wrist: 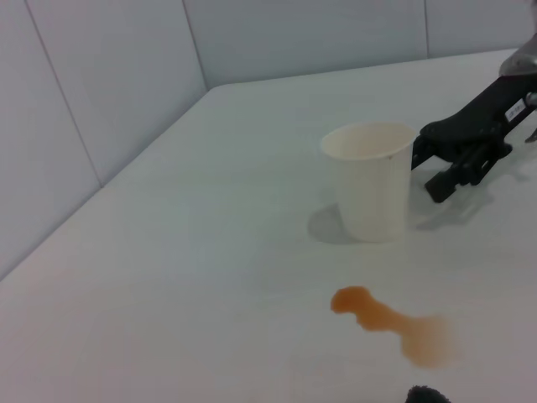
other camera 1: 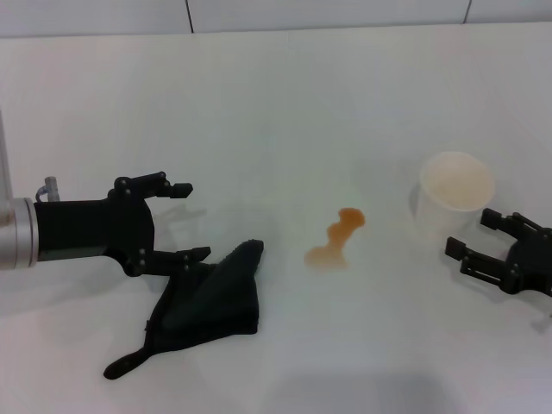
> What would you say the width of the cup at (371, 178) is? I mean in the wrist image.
My estimate is 0.057m.
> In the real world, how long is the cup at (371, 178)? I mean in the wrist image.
I make the cup at (371, 178) about 0.096m.
